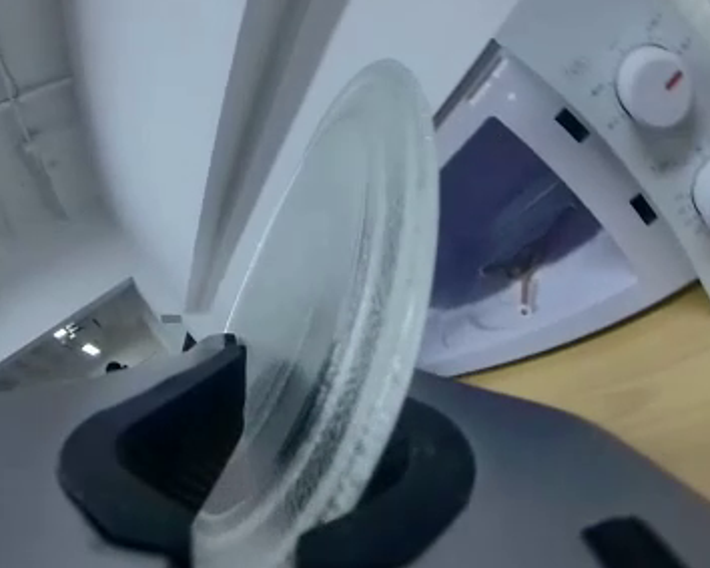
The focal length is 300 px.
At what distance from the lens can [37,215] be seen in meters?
1.89

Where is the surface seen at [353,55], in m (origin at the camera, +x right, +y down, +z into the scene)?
(0.024, -0.529, 0.590)

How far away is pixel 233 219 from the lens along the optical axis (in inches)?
52.72

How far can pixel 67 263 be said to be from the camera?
2106 millimetres

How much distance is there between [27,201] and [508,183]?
3435 mm

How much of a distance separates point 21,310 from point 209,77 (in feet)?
9.62

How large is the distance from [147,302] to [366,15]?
2.96m

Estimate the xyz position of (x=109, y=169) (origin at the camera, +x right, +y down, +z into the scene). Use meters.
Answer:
(-1.768, -0.764, 1.611)

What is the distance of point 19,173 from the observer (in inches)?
54.91

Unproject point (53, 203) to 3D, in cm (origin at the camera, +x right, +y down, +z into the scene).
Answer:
(-289.4, -62.2, 194.1)

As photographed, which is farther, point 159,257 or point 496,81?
point 159,257

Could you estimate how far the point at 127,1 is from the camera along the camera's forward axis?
55.2cm

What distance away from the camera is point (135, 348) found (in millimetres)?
4382

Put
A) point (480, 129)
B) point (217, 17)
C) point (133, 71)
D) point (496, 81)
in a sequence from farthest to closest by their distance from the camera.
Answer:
point (133, 71) → point (217, 17) → point (480, 129) → point (496, 81)

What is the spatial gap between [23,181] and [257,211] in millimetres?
2417

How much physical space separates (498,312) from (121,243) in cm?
328.0

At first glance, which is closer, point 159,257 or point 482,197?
point 482,197

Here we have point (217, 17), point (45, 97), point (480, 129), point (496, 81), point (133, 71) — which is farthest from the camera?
point (45, 97)

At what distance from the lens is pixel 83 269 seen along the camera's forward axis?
2.19 meters

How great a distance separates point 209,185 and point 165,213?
0.61 m

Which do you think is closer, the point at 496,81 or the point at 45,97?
the point at 496,81

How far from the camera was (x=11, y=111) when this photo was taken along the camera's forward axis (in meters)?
0.94

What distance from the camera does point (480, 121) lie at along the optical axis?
0.631ft
